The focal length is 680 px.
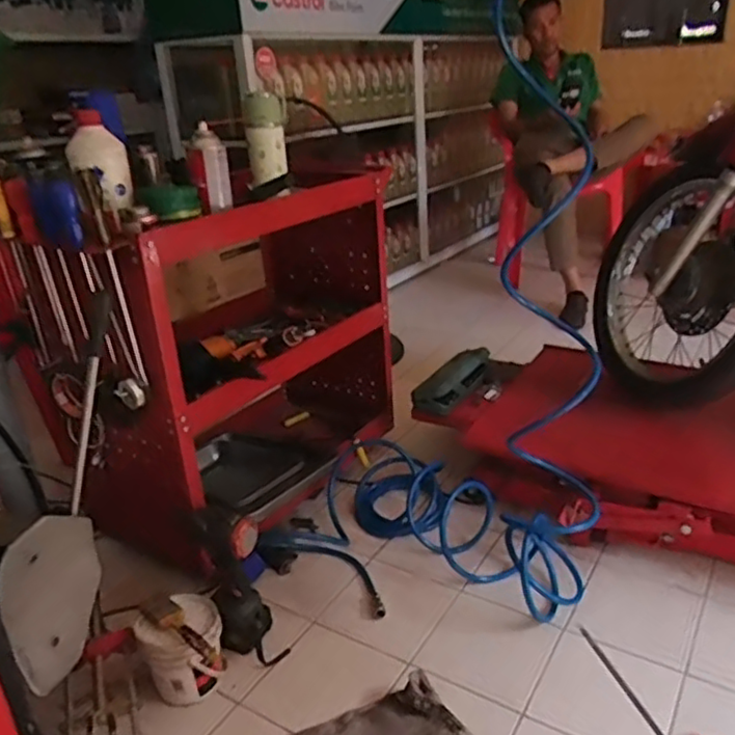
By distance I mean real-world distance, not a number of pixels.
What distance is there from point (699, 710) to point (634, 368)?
802 millimetres

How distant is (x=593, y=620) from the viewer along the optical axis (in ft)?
3.677

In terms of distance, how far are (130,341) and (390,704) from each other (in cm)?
68.8

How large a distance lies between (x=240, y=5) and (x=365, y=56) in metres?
0.566

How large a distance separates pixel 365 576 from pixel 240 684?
1.018ft

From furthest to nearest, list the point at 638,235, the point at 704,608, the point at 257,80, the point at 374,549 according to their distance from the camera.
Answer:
the point at 257,80, the point at 638,235, the point at 374,549, the point at 704,608

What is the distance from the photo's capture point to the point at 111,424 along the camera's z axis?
3.935ft

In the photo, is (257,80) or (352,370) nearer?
(352,370)

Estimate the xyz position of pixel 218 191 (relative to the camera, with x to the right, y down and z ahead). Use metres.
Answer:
(-0.249, -0.294, 1.146)

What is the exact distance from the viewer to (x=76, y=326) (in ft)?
3.676

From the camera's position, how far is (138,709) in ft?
3.353

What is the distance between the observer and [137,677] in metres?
1.056

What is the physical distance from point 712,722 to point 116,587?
3.338 ft

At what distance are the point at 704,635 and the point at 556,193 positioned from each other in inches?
69.91

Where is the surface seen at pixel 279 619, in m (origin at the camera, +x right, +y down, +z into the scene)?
(-0.155, 0.447, 1.203)

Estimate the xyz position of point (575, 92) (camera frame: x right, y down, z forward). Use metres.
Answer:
(0.777, -1.024, 2.530)

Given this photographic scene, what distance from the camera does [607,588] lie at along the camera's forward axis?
1.181 metres

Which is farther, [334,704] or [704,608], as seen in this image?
[704,608]

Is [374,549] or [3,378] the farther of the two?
[374,549]

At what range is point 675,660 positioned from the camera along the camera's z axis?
3.518 feet

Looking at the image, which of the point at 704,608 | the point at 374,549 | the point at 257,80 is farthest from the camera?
the point at 257,80

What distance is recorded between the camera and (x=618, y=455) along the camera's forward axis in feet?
4.240

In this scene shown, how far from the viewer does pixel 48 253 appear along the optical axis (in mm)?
1055
